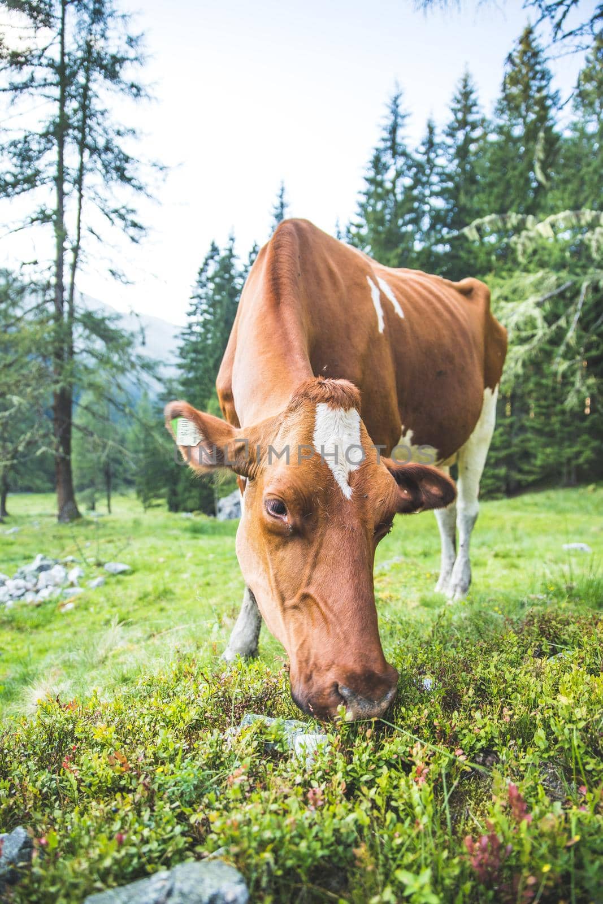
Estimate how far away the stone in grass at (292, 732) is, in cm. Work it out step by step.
Edge pixels: (241, 720), (324, 747)
Actual span ≈ 33.3 cm
Span in the image = √((324 − 241)² + (747 − 720)²) = 87 px
Focal length ≈ 520 px
Distance from the camera = focal length × actual span ÷ span in the image = 520 × 33.3 ÷ 87 = 199.0 cm
